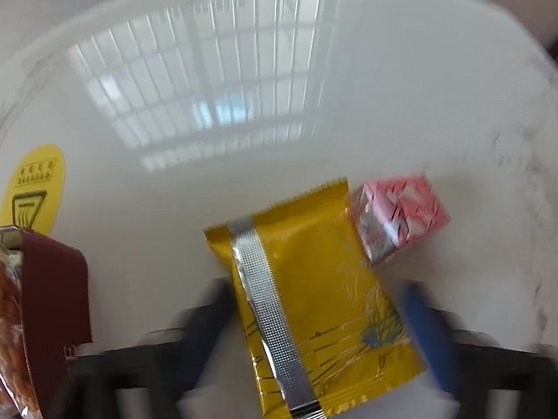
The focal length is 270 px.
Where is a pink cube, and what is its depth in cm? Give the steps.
Location: (399, 216)
Opposite edges: (376, 180), (411, 242)
Span in the image = √((411 - 376)² + (242 - 180)²) = 71 px
Real span ≈ 2.7 cm
Distance = focal length · real span / span in the image = 270 · 2.7 / 71 = 10.3 cm
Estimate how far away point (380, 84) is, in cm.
17.5
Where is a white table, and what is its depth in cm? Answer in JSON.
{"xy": [472, 123], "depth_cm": 17.5}
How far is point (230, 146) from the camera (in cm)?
14.3
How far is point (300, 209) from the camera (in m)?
0.112
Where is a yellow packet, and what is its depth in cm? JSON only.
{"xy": [313, 309], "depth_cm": 9.7}
